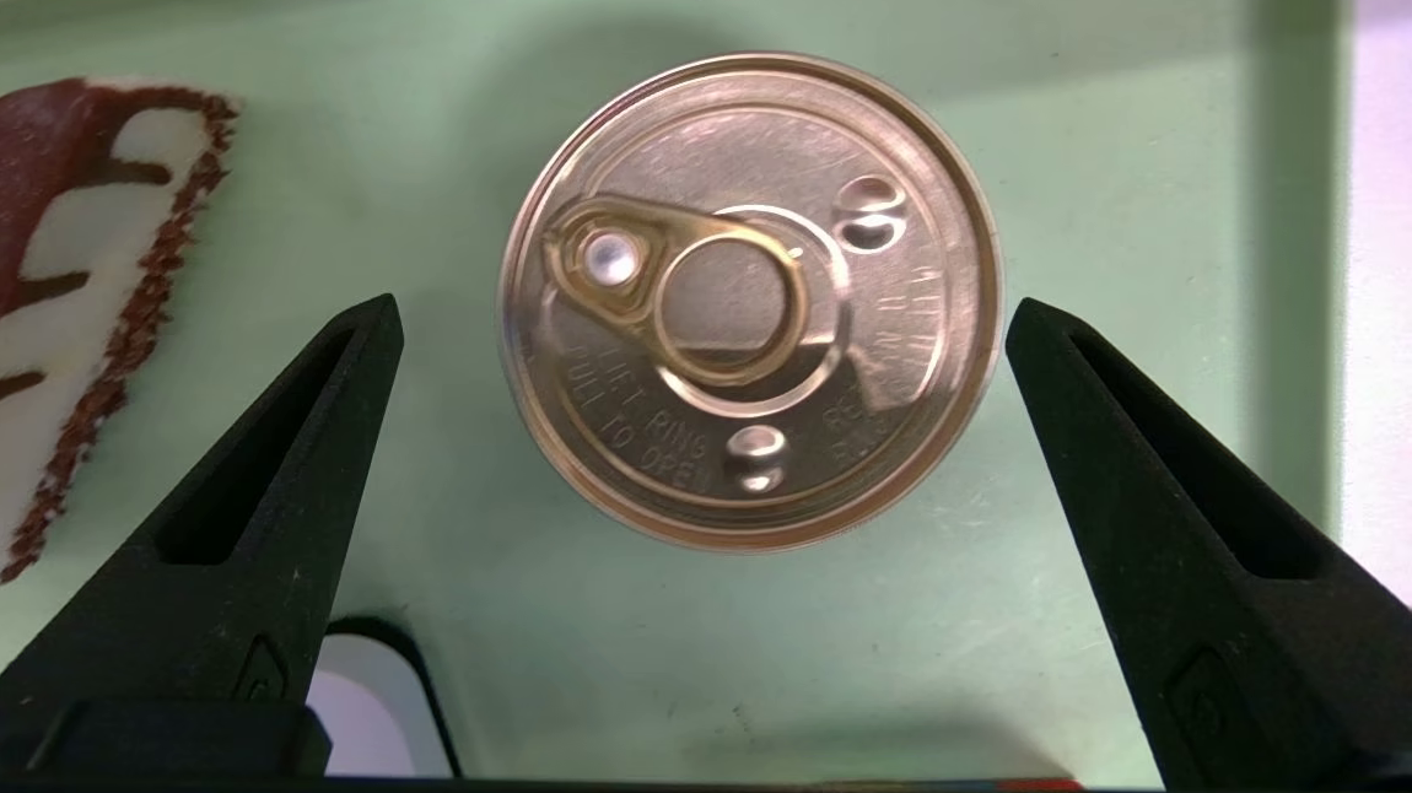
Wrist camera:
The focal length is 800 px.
Input: If the camera had to face the cake squarely, which way would it rotate, left or right?
Output: left
Input: To centre the pale green tray seen at [1109, 43], which direction would be counterproductive to pan, left or right?
Output: left
